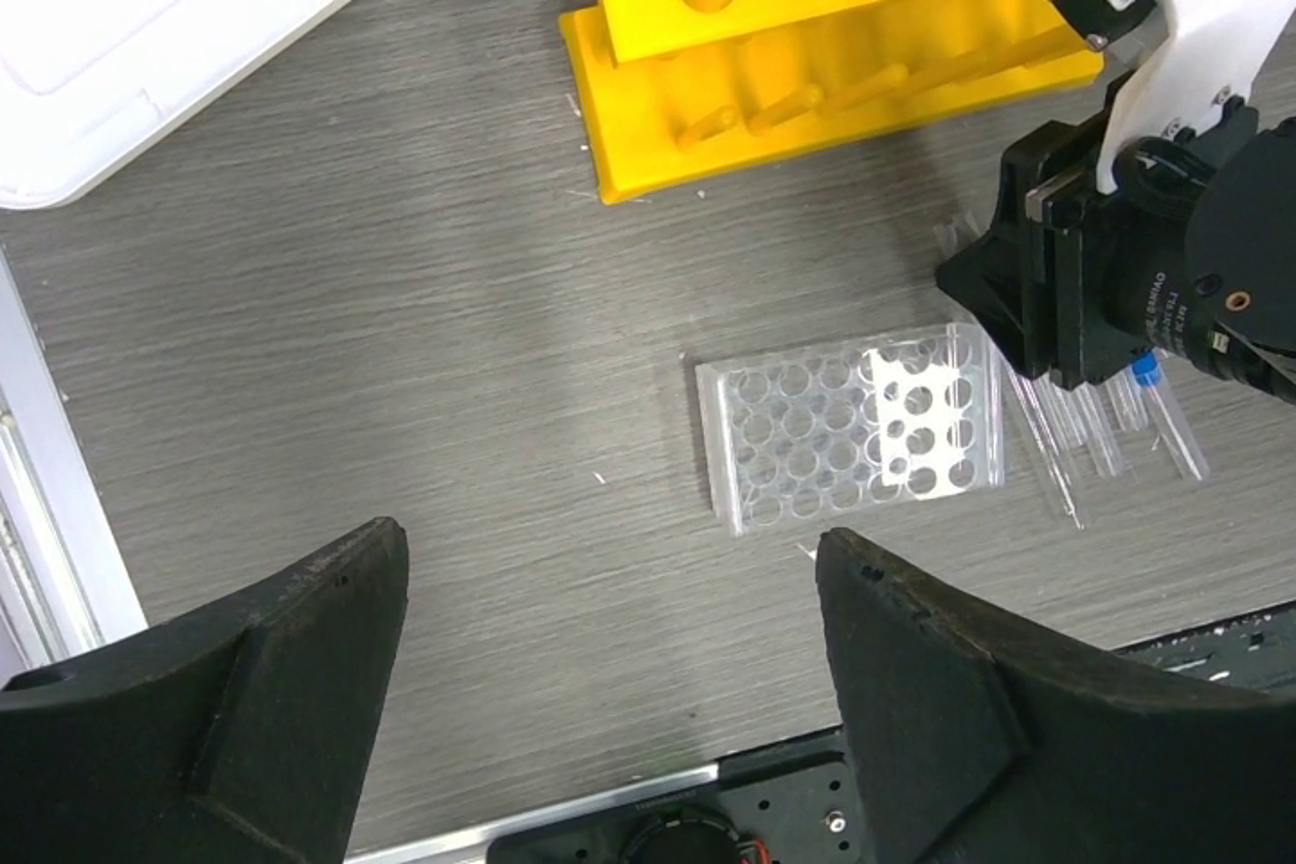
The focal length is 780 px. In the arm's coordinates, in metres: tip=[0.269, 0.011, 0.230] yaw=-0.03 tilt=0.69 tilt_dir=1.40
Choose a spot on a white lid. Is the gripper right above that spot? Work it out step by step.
White lid: at (31, 89)
Going straight down, the gripper lands at: (561, 388)
Error right in the image ≈ -0.207 m
Error up in the image ≈ 0.122 m
Image right, in the arm's axes = (cos(yaw), sin(yaw)) = (cos(-0.03), sin(-0.03)) = (1.000, -0.030)
Image up, in the arm's axes = (-sin(yaw), cos(yaw)) = (0.030, 1.000)
Move = error right · image right + error up · image up = -0.207 · (1.000, -0.030) + 0.122 · (0.030, 1.000) = (-0.203, 0.128) m
Target = tip + move = (0.269, 0.011) + (-0.203, 0.128) = (0.066, 0.139) m
Length of the move = √((-0.203)² + 0.128²) = 0.240 m
Lined up (within 0.02 m)? 0.240 ≥ 0.02, so no
